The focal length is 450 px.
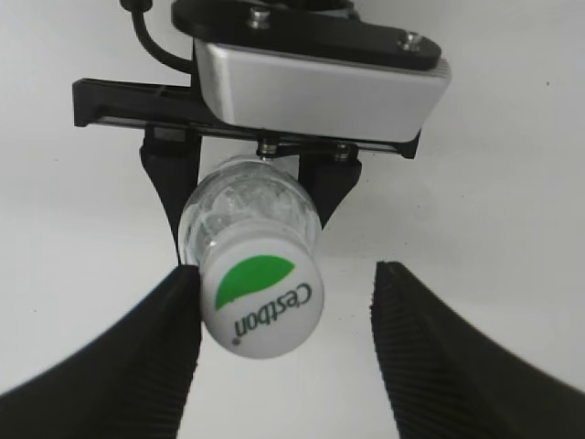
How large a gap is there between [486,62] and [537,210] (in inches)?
4.09

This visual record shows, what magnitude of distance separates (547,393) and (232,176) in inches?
5.08

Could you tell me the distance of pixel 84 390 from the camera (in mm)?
66

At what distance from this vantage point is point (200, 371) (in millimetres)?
298

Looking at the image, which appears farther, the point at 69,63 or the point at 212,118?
the point at 69,63

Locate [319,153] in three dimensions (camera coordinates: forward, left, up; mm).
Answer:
(208, -11, 23)

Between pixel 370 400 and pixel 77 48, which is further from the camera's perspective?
pixel 370 400

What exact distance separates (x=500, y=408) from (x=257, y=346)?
6.3cm

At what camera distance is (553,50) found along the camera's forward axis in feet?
0.938

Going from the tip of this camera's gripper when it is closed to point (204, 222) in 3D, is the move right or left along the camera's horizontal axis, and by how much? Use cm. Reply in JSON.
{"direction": "left", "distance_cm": 3.0}

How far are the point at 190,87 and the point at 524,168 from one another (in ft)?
0.731

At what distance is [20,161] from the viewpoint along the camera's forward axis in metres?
0.269

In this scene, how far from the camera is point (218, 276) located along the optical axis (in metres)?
0.109

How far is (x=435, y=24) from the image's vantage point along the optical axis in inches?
10.91

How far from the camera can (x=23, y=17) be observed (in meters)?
0.257

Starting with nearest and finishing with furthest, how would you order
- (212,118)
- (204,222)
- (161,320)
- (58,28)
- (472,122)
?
(161,320) < (204,222) < (212,118) < (58,28) < (472,122)

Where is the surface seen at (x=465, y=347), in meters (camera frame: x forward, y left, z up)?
(0.079, -0.030, -0.025)

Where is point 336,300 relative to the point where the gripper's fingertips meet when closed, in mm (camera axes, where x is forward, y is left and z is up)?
(178, -29, -40)

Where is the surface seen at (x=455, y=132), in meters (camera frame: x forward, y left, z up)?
(0.288, -0.103, 0.045)

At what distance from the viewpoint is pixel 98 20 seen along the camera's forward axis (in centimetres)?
26.0

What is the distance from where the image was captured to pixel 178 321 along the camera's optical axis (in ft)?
0.312

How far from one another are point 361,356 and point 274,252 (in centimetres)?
22.1

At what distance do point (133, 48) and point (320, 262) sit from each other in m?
0.173

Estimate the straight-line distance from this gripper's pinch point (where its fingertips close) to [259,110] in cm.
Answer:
5.3

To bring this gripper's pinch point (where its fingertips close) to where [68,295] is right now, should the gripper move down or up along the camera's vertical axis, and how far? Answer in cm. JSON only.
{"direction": "down", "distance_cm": 3.3}

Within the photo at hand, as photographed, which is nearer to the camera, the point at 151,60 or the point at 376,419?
the point at 151,60

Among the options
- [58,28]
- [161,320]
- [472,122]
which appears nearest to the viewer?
[161,320]
